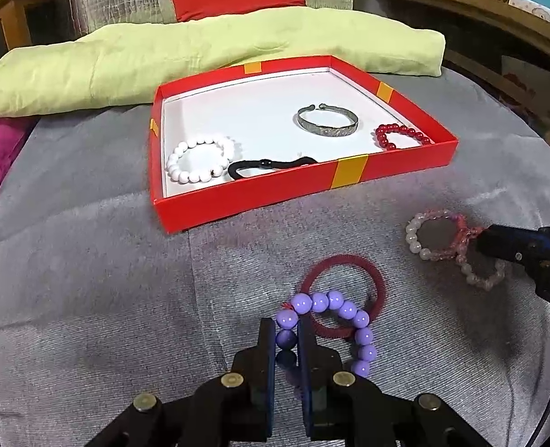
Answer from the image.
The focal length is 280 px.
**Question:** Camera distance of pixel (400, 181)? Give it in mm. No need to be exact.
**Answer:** about 216 mm

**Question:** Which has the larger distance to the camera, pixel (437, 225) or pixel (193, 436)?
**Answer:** pixel (437, 225)

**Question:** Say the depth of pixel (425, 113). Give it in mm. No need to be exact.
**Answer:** about 247 mm

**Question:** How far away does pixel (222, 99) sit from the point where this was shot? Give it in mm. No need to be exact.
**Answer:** about 330 mm

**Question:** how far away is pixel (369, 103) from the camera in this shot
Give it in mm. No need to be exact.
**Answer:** about 314 mm

